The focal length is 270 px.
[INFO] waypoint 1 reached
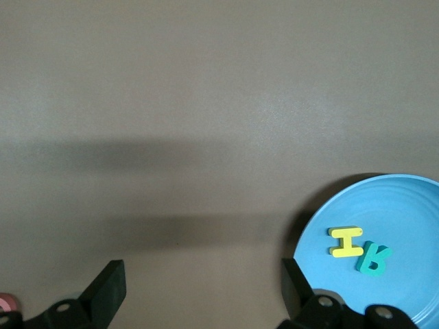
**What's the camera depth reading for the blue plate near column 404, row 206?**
~10.6 inches.

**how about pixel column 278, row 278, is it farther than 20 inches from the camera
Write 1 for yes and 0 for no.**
0

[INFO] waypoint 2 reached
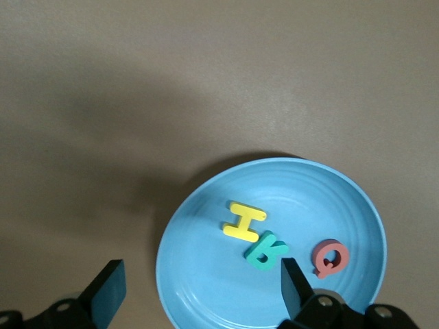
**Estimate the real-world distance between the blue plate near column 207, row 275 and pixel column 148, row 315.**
~2.8 inches.

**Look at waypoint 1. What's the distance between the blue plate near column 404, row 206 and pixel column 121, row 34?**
~13.0 inches.

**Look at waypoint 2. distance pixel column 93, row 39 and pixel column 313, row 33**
~6.7 inches.

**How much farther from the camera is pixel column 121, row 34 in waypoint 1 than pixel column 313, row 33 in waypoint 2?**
1.6 inches.

